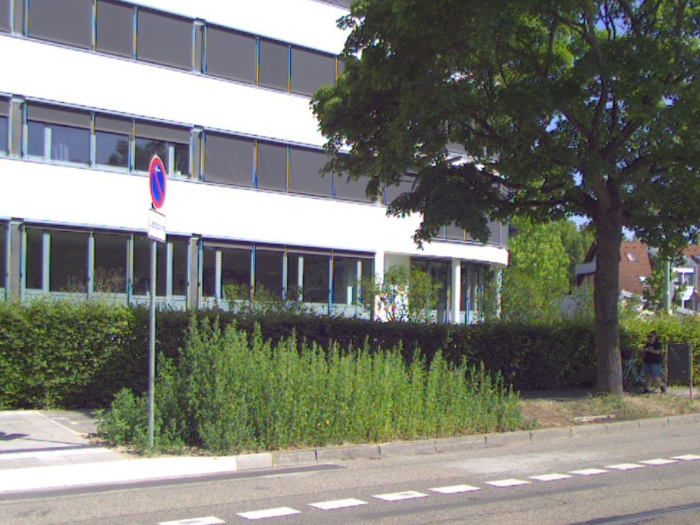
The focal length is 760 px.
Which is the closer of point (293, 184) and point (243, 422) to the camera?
point (243, 422)

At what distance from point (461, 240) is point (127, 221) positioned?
13010mm

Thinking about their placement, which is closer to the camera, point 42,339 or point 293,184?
point 42,339

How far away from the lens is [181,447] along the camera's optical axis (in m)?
8.41

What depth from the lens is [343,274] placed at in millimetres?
26587

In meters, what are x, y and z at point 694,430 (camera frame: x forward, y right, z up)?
(11.78, 5.21, -2.48)

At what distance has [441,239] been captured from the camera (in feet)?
92.9

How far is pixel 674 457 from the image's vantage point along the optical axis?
29.2 ft

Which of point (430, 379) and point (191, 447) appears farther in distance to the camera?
point (430, 379)

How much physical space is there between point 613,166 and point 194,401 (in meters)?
9.96

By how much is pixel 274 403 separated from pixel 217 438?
0.89m

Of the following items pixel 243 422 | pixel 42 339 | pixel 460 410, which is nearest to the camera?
pixel 243 422

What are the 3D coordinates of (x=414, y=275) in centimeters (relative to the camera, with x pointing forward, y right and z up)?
(2314, 191, -38)

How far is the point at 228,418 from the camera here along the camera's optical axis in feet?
29.5

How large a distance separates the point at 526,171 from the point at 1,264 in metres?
13.2

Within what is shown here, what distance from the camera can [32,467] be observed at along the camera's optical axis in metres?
7.31

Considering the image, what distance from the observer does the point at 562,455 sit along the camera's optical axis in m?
9.04

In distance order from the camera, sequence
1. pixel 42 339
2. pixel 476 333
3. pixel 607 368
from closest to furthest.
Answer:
pixel 42 339 < pixel 607 368 < pixel 476 333

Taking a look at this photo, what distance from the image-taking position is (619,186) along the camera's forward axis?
56.7 feet

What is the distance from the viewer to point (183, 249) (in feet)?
90.8

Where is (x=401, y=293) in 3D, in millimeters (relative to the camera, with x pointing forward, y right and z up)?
(27989, 1848, -1120)

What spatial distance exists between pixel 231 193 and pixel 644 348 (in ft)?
40.6

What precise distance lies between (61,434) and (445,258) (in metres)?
21.7
